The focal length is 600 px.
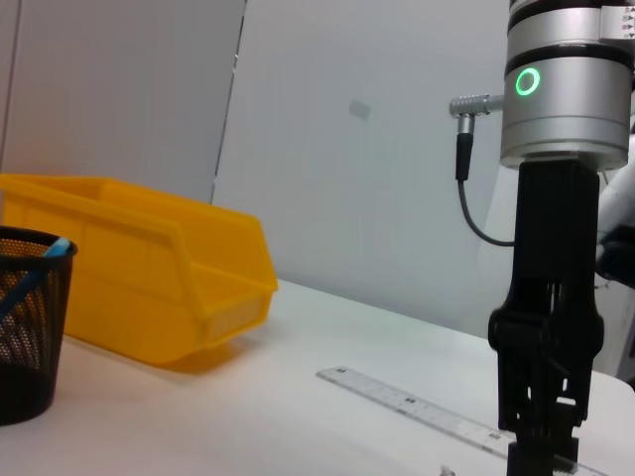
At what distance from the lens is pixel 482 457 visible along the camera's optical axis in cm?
45.6

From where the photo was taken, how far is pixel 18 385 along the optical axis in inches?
14.42

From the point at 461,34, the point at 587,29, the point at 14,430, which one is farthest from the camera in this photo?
the point at 461,34

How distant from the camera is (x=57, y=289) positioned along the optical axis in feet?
1.205

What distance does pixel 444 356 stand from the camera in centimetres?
68.5

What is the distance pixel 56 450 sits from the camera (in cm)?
35.0

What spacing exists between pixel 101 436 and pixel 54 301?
88 millimetres

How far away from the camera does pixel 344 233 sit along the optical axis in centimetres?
88.6

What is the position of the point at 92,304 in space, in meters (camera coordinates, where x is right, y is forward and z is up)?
(-0.179, 0.500, -0.053)

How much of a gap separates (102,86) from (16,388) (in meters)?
0.373

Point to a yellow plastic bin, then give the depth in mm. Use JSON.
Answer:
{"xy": [150, 279], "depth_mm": 473}

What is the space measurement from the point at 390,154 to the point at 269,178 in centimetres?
18.4

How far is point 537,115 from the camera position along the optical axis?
0.304m

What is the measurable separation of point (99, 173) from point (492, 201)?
1.708ft

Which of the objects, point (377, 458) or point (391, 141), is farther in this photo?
point (391, 141)

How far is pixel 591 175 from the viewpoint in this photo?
0.309m

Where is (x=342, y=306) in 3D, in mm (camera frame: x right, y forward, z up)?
(43, 808, -89)

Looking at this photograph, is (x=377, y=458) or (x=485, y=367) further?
(x=485, y=367)
